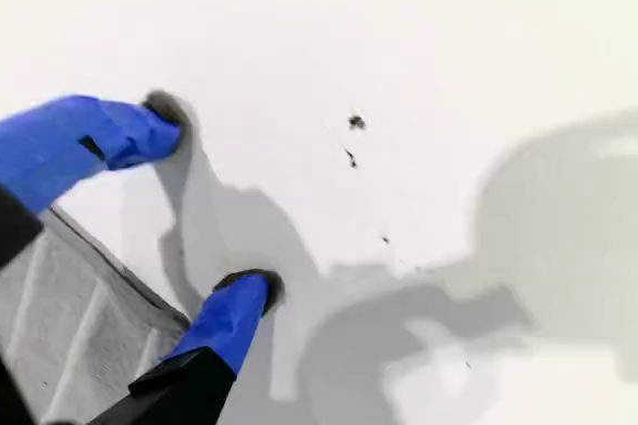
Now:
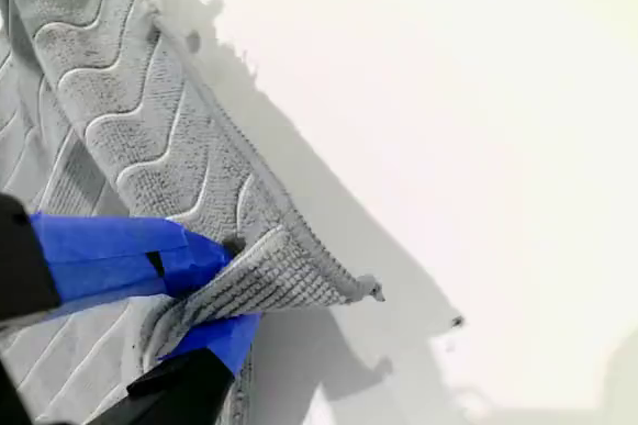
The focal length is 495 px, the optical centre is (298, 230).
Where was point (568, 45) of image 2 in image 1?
out of view
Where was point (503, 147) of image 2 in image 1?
out of view
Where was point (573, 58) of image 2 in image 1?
out of view
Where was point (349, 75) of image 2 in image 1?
out of view
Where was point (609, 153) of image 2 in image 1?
out of view
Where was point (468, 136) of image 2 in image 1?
out of view
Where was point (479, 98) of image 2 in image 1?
out of view
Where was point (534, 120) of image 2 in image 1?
out of view
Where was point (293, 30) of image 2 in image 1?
out of view
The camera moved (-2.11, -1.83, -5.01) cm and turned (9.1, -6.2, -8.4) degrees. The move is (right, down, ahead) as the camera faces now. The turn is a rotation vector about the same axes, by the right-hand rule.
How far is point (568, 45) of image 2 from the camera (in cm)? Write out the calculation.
Match in image 1: out of view, so can't triangulate
Estimated depth ≈ 14.2 cm
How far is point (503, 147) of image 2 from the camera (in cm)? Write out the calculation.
Match in image 1: out of view, so can't triangulate
Estimated depth ≈ 15.4 cm
